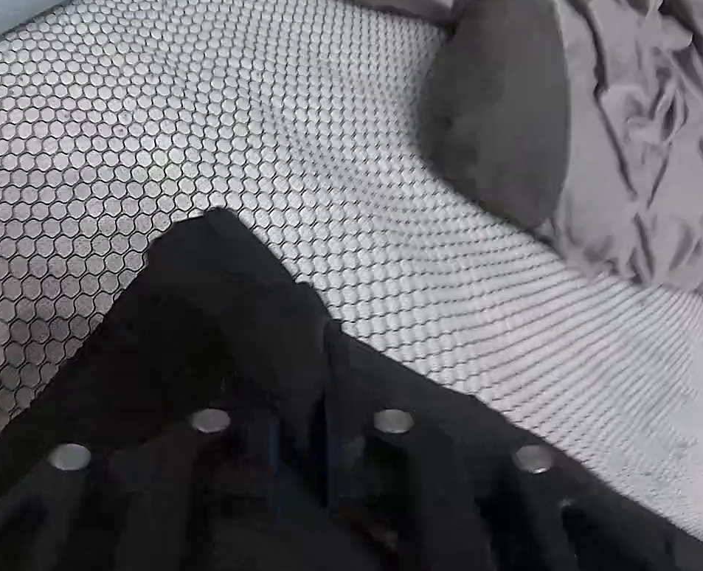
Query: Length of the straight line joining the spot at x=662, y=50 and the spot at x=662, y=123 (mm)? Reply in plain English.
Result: Going straight from the spot at x=662, y=50 to the spot at x=662, y=123 covers 98 millimetres.
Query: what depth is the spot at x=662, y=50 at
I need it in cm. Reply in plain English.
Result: Seen from the camera, the spot at x=662, y=50 lies at a depth of 38.6 centimetres.
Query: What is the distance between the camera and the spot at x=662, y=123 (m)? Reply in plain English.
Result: Along the camera's viewing axis, the spot at x=662, y=123 is 0.386 metres out.
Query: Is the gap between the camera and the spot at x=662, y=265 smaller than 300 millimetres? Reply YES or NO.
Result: NO
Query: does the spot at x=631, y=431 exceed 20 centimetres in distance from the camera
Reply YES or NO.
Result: YES
